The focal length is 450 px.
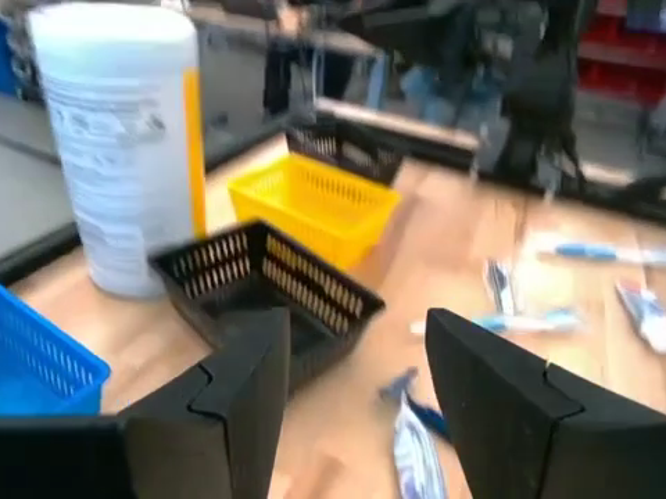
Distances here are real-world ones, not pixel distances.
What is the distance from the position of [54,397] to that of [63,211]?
6.574 ft

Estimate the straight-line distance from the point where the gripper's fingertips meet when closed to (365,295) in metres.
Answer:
0.23

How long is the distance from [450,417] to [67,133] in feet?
1.04

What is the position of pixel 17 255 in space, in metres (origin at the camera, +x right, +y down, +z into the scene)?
(-0.275, 0.005, 0.380)

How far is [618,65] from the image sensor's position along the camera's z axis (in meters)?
3.49

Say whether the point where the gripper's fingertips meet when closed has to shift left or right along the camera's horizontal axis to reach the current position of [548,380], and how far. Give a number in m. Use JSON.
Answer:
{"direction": "right", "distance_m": 0.026}

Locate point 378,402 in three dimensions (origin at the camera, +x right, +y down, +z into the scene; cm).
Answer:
(3.2, 11.0, 32.3)

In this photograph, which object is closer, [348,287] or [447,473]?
[447,473]

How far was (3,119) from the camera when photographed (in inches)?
105.88

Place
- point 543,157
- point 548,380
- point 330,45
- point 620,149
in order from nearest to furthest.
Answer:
point 548,380 < point 543,157 < point 330,45 < point 620,149

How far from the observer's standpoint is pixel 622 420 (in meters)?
0.06

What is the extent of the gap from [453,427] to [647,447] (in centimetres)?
5.1

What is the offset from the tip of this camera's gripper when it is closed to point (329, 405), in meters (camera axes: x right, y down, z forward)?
(-0.010, 0.090, 0.206)

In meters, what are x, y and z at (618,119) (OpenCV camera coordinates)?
(2.262, -1.030, 3.612)

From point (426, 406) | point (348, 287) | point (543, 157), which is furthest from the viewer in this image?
point (543, 157)

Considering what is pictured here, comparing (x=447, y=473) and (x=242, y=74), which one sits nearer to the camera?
(x=447, y=473)

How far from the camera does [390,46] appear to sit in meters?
0.33

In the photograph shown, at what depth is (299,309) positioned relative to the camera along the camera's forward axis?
384 mm

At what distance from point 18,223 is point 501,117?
1991mm

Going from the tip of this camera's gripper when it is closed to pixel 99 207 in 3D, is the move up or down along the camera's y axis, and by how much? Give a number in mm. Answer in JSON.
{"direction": "up", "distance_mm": 52}

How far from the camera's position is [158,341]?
0.34 m

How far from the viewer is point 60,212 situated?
6.437 ft

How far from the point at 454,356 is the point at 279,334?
0.04 meters

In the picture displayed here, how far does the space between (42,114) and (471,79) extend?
3.27 m

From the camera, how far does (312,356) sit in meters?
0.30

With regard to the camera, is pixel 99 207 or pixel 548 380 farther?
pixel 99 207

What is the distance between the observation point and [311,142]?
66.2 centimetres
